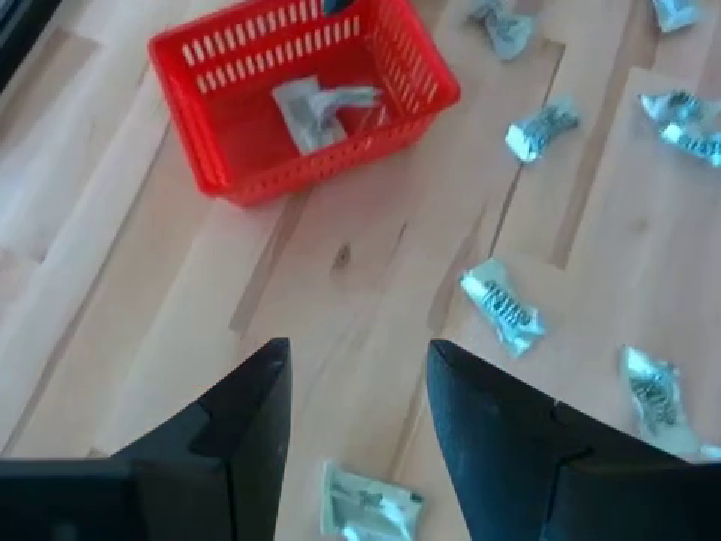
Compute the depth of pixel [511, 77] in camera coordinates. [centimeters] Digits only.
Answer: 33.9
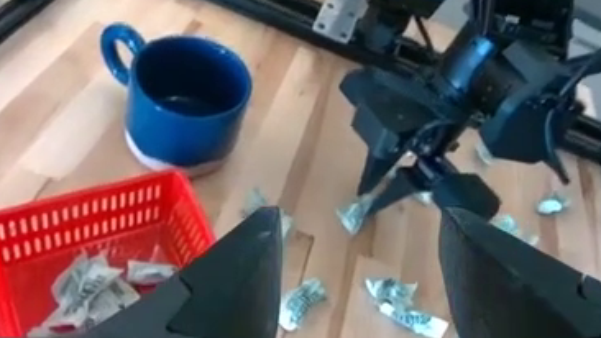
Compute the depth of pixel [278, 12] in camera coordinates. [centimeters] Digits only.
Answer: 67.3
